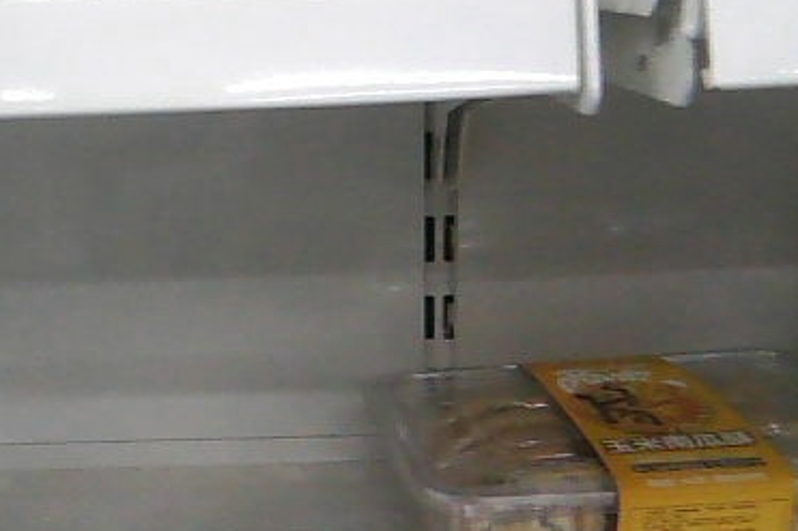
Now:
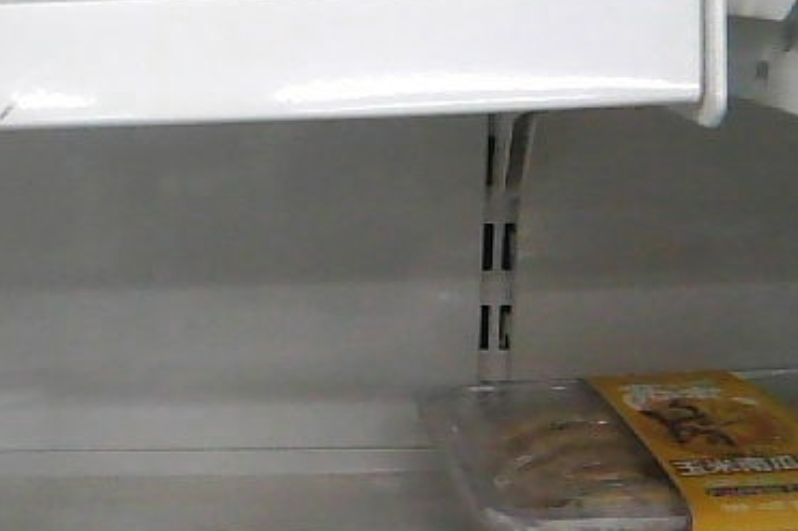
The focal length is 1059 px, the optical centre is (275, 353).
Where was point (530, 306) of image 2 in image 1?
[472, 296]
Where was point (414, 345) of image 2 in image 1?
[362, 336]
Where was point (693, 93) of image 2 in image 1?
[573, 84]
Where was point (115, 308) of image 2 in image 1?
[69, 306]
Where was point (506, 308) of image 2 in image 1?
[449, 298]
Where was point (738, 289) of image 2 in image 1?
[673, 275]
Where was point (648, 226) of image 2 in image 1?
[585, 217]
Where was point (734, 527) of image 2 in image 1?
[660, 502]
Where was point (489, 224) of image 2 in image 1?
[430, 217]
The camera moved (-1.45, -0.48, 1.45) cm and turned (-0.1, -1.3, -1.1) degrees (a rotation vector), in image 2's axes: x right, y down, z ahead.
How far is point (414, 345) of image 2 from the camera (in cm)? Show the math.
Same point in image 1: (362, 336)
Lens distortion: small
Without the rotation = (362, 336) rotated by (0.1, 1.3, 1.1) degrees = (387, 336)
Disparity in x = 387 - 414 = -27 px
Pixels from centre = 387 - 275 = 112 px
Depth = (focal length * move right - pixels from centre * move ahead) / disparity = (1059 * (-1.45) - 112 * 1.45) / (-27) = (-1535.55 - 162.4) / (-27) = -1697.95 / (-27) = 62.9 cm
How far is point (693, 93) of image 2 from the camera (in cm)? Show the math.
Same point in image 1: (573, 84)
Lens distortion: small
Without the rotation = (573, 84) rotated by (0.1, 1.3, 1.1) degrees = (604, 86)
Disparity in x = 604 - 693 = -89 px
Pixels from centre = 604 - 275 = 329 px
Depth = (focal length * move right - pixels from centre * move ahead) / disparity = (1059 * (-1.45) - 329 * 1.45) / (-89) = (-1535.55 - 477.05) / (-89) = -2012.6 / (-89) = 22.6 cm
